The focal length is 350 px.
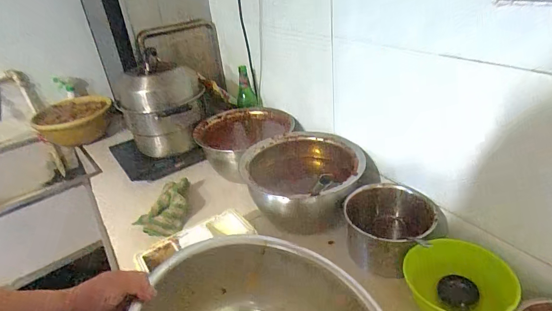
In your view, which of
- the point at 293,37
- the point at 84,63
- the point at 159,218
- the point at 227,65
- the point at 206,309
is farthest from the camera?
the point at 84,63

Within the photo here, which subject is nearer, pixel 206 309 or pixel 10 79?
pixel 206 309

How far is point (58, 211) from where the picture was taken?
45.01 inches

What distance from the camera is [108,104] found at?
1503mm

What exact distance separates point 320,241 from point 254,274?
0.804 ft

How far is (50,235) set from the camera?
44.41 inches

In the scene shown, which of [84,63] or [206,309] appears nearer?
[206,309]

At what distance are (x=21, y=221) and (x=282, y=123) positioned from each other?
2.916 feet

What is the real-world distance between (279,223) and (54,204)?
2.625ft

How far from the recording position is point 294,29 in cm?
97.4

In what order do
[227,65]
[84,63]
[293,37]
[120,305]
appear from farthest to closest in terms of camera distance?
[84,63] > [227,65] > [293,37] > [120,305]

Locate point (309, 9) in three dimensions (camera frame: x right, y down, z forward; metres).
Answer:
(0.080, -0.352, 0.843)

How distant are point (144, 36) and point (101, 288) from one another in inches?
46.09

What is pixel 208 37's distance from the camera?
130.9 centimetres

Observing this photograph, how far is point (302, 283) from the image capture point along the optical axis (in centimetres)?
59.2

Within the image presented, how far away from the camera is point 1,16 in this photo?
4.498 feet

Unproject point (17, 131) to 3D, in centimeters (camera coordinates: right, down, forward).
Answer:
(-113.1, -10.4, 153.1)

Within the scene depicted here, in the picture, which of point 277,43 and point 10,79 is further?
point 10,79

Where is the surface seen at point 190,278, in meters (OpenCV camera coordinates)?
(-0.135, 0.195, 0.554)

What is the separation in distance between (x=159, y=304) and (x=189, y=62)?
1.09 m

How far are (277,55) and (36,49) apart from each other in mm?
1060

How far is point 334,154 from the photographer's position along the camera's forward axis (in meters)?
0.93

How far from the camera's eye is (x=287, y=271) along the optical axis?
59.9 cm
